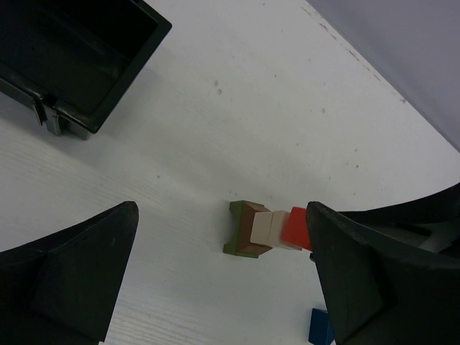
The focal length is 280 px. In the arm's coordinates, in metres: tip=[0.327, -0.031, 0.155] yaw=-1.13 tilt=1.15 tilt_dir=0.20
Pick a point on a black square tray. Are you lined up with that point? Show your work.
Black square tray: pixel (108, 100)
Going straight down, the gripper lands at: (150, 232)
Offset right in the image ≈ -0.057 m
Offset up in the image ≈ 0.091 m
Image right, in the arm's axes = (cos(yaw), sin(yaw)) = (cos(-1.13), sin(-1.13)) = (0.427, -0.904)
Image up, in the arm's axes = (-sin(yaw), cos(yaw)) = (0.904, 0.427)
Move = offset right × image right + offset up × image up = -0.057 × (0.427, -0.904) + 0.091 × (0.904, 0.427) = (0.058, 0.090) m
Goal = tip + move = (0.327, -0.031) + (0.058, 0.090) = (0.385, 0.059) m
Distance to move = √(0.058² + 0.090²) = 0.107 m
Lined up (within 0.02 m)? 0.107 ≥ 0.02, so no
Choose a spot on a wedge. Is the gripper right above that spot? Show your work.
Wedge: pixel (321, 327)
Going straight down, the gripper lands at: (150, 232)
Offset right in the image ≈ 0.218 m
Offset up in the image ≈ -0.114 m
Image right, in the arm's axes = (cos(yaw), sin(yaw)) = (cos(-1.13), sin(-1.13)) = (0.427, -0.904)
Image up, in the arm's axes = (-sin(yaw), cos(yaw)) = (0.904, 0.427)
Move = offset right × image right + offset up × image up = 0.218 × (0.427, -0.904) + (-0.114) × (0.904, 0.427) = (-0.010, -0.246) m
Goal = tip + move = (0.327, -0.031) + (-0.010, -0.246) = (0.317, -0.277) m
Distance to move = √((-0.010)² + (-0.246)²) = 0.246 m
Lined up (within 0.02 m)? 0.246 ≥ 0.02, so no
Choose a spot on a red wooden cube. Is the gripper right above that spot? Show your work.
Red wooden cube: pixel (296, 228)
Going straight down, the gripper lands at: (150, 232)
Offset right in the image ≈ 0.086 m
Offset up in the image ≈ 0.000 m
Image right, in the arm's axes = (cos(yaw), sin(yaw)) = (cos(-1.13), sin(-1.13)) = (0.427, -0.904)
Image up, in the arm's axes = (-sin(yaw), cos(yaw)) = (0.904, 0.427)
Move = offset right × image right + offset up × image up = 0.086 × (0.427, -0.904) + 0.000 × (0.904, 0.427) = (0.037, -0.078) m
Goal = tip + move = (0.327, -0.031) + (0.037, -0.078) = (0.364, -0.109) m
Distance to move = √(0.037² + (-0.078)²) = 0.086 m
Lined up (within 0.02 m)? 0.086 ≥ 0.02, so no
